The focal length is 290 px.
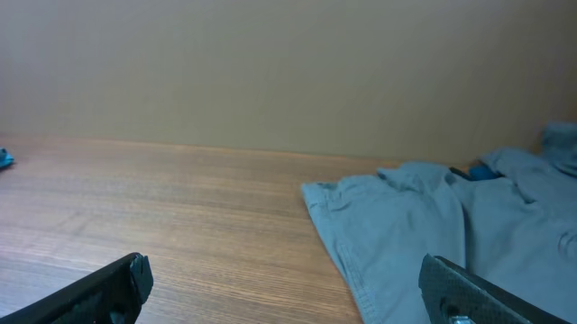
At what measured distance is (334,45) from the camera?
0.536 meters

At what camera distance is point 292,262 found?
0.349 meters

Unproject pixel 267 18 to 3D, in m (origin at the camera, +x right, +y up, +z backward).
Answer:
(-0.034, 0.263, -0.536)

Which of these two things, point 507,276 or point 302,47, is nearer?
point 507,276

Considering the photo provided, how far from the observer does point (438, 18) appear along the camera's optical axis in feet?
1.602

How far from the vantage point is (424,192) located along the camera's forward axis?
0.439 metres

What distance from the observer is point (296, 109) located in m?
0.604

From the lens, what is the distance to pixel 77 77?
66.3 centimetres

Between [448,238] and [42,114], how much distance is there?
918 mm

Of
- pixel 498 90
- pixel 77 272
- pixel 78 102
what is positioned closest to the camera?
pixel 77 272

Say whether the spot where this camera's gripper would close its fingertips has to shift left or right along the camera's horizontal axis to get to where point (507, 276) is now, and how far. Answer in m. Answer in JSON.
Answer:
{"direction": "right", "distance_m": 0.233}

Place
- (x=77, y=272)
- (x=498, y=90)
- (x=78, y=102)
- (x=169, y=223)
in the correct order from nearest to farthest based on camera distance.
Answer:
(x=77, y=272) < (x=169, y=223) < (x=498, y=90) < (x=78, y=102)

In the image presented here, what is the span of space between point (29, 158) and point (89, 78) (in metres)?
0.215

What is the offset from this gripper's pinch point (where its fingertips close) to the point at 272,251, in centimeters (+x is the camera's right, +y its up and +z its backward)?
(-1.6, -7.9, -27.2)

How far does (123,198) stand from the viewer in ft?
1.576

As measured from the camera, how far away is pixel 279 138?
0.640 meters

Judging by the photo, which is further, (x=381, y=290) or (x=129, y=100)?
(x=129, y=100)

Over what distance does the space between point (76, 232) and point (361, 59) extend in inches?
21.04

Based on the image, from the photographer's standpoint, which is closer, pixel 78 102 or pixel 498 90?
pixel 498 90

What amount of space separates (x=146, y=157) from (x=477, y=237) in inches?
23.93

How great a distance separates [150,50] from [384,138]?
0.517 meters

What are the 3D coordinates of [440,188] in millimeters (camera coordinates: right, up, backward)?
(229, -41, -431)

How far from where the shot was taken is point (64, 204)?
46.5 cm

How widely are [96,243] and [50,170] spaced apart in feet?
1.001

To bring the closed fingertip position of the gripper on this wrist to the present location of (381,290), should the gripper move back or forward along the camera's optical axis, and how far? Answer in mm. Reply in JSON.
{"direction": "forward", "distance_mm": 208}

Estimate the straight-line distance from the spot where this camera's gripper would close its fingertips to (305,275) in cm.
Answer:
25.5

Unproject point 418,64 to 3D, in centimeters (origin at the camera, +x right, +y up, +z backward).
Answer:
(24.0, 17.5, -52.5)
